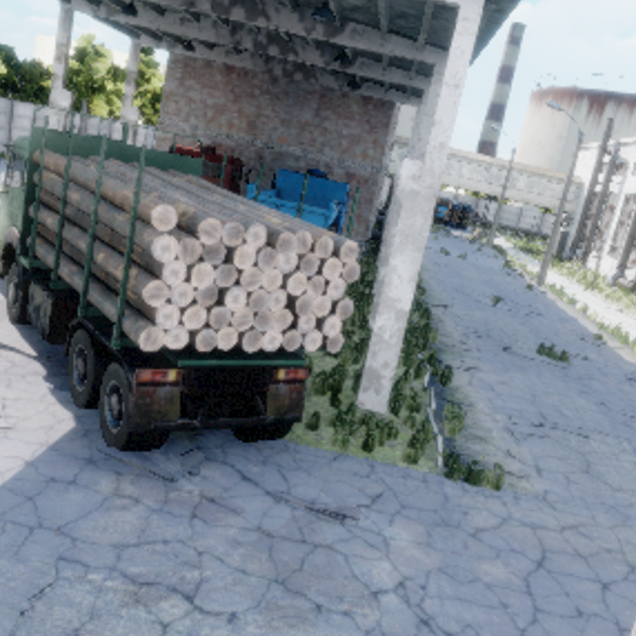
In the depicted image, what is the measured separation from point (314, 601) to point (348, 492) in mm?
2709

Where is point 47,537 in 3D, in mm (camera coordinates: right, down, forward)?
(-2928, 2407, 7875)

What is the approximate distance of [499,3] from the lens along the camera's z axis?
13.3 meters

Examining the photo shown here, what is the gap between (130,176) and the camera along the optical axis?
1165 centimetres

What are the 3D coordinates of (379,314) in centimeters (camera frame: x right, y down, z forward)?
(121, -4, 1364)

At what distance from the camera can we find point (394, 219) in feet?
66.1

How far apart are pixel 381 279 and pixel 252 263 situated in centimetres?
1150

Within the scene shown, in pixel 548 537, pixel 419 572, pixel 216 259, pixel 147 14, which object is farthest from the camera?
pixel 147 14

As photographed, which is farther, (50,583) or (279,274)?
(279,274)

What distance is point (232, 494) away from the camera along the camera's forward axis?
9.59m

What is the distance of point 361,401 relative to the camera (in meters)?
14.0

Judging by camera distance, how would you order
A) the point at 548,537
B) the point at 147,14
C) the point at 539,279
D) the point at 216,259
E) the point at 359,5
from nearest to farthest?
the point at 216,259 < the point at 548,537 < the point at 359,5 < the point at 147,14 < the point at 539,279

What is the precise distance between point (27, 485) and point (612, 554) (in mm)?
8018

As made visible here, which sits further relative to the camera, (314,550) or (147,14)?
(147,14)

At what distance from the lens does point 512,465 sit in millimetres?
12516

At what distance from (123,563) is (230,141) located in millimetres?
28372

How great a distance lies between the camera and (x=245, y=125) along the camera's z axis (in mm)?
33590

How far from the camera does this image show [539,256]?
61211 millimetres

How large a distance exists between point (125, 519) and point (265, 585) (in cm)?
195

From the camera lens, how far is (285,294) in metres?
9.95

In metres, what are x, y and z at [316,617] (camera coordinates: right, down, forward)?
(0.01, 3.14, 7.37)

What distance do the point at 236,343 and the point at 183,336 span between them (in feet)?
2.77

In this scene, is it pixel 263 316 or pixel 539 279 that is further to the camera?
pixel 539 279
